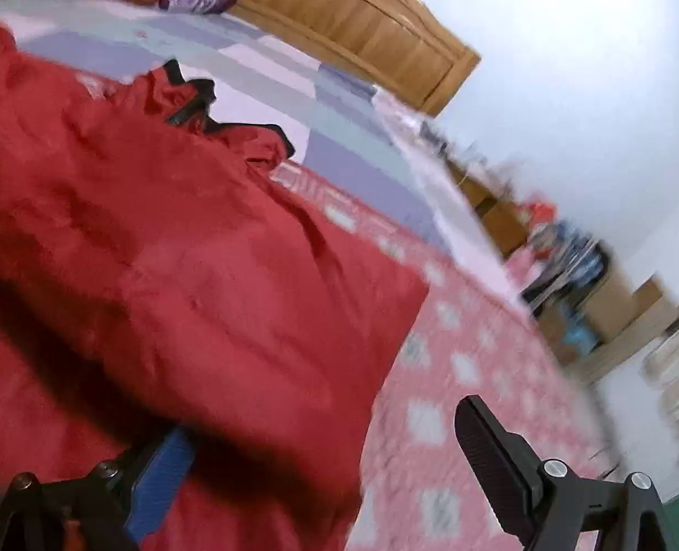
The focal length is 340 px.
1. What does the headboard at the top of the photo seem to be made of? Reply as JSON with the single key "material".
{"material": "wood"}
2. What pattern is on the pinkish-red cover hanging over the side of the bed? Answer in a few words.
Rows of pale squares
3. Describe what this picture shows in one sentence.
A tilted view of a bedroom shows a gripper's two dark fingers near a red cloth item lying on a bed, with a headboard behind and a cluttered pile of things off to the right.
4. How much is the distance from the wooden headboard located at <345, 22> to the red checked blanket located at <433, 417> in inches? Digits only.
69.6
